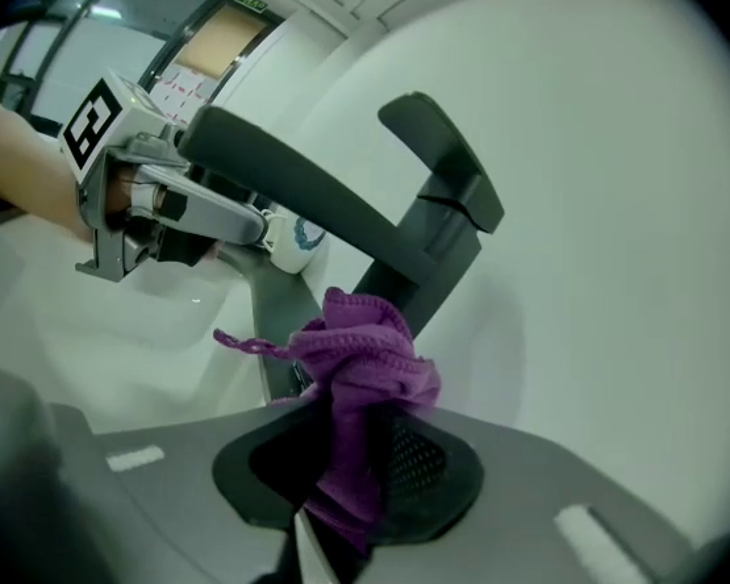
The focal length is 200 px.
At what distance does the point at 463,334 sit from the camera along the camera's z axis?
0.146 m

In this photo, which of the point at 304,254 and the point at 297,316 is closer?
the point at 297,316

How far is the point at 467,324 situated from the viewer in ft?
0.481

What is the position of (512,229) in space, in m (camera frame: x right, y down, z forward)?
(0.121, -0.051, 0.140)

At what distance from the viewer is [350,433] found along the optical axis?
9.3 cm

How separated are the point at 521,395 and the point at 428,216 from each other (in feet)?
0.427

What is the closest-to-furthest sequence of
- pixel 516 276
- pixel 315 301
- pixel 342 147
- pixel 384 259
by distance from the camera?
1. pixel 384 259
2. pixel 516 276
3. pixel 315 301
4. pixel 342 147

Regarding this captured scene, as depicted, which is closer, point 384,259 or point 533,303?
point 384,259

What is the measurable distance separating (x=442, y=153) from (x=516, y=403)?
0.520 ft

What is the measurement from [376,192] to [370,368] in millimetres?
272

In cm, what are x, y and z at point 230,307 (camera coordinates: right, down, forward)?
(-18.0, 2.0, 23.4)

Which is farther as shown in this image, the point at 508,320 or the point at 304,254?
the point at 304,254

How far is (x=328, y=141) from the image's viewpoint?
1.920 feet

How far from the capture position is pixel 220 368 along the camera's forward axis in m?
0.196

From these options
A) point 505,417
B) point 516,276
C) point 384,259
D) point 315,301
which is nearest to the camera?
point 384,259

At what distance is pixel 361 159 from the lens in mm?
359

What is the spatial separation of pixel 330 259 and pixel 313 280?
5.1 centimetres

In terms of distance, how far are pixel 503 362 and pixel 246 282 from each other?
0.299 metres

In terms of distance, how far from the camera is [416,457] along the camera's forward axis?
0.063m

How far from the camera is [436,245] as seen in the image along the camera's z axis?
0.103 meters

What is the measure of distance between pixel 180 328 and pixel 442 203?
0.322m

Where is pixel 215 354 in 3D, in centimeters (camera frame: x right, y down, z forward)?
(-18.5, 7.7, 20.3)

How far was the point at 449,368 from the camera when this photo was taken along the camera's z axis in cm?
14.5
